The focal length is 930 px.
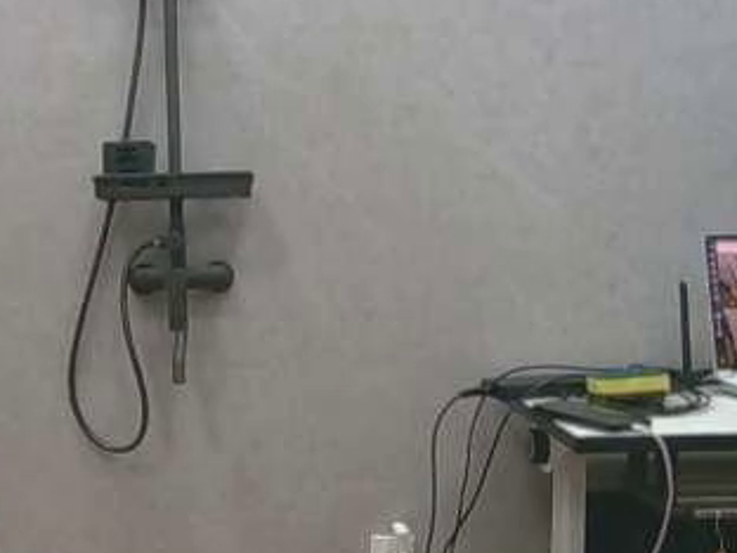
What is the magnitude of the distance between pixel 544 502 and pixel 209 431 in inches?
25.39

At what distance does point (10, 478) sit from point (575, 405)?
1032mm

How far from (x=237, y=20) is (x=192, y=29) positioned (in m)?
0.082

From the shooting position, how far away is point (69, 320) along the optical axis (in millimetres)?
1677

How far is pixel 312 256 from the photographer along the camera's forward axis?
1727 millimetres

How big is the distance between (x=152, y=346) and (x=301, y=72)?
1.854 feet

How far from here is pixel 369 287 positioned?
5.712 feet

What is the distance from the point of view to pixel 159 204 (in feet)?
5.517

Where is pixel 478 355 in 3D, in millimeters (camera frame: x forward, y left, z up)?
(1769, -199, -150)

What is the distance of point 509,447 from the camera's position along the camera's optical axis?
1.773 meters

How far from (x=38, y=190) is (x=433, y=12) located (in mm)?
776

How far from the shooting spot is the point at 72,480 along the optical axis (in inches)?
66.49

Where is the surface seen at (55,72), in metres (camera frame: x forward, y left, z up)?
(1.660, 0.565, 0.370)

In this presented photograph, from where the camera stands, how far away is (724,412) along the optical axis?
139.6 centimetres

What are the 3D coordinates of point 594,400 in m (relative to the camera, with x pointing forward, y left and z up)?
(1.443, -0.333, -0.189)

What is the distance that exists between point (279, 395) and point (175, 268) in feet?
1.031

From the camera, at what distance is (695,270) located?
179.9 centimetres

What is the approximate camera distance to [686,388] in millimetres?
1517
